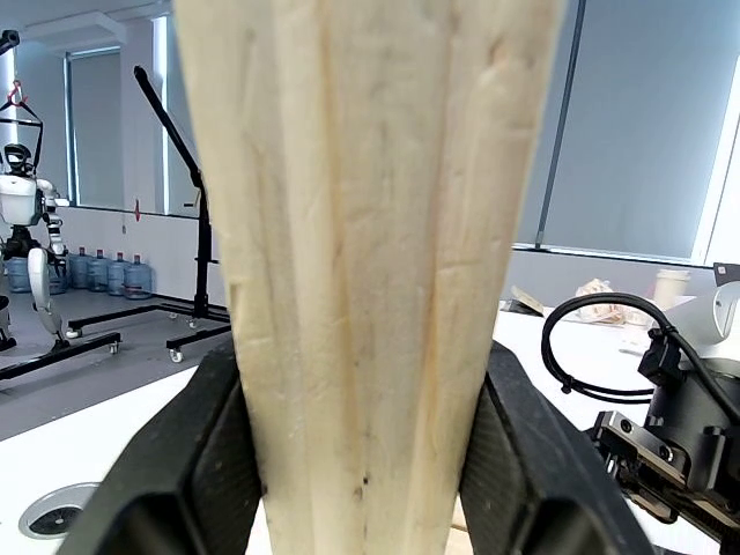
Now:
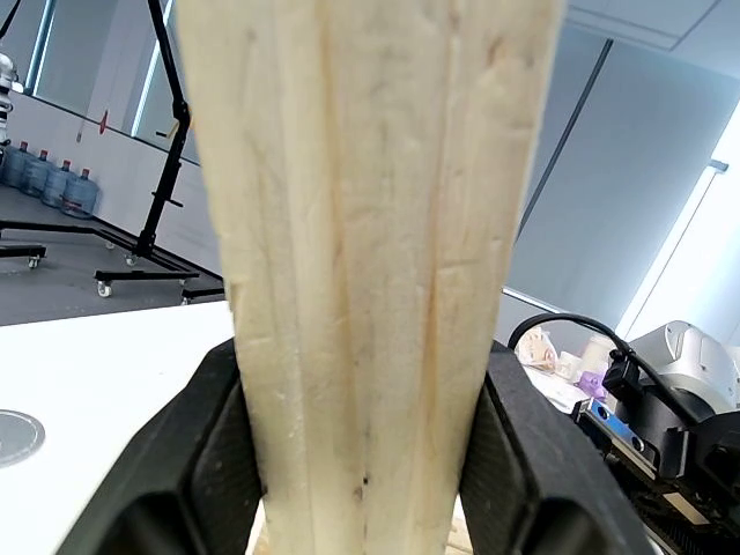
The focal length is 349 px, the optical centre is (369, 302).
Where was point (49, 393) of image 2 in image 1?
hidden
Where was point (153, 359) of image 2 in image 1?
hidden
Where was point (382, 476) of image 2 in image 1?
moved
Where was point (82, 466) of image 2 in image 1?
hidden
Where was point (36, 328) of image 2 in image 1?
[102, 406]
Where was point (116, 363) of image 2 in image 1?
hidden
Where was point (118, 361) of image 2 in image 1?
hidden
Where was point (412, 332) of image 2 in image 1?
moved
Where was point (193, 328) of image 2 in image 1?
hidden
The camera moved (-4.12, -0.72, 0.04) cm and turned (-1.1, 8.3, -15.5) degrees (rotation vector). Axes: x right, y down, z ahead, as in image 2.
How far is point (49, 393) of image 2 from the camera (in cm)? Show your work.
In image 1: hidden, so can't triangulate
Depth by eye ≈ 27.0 cm
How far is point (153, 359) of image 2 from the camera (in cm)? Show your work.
In image 1: hidden, so can't triangulate
Depth by eye ≈ 36.9 cm
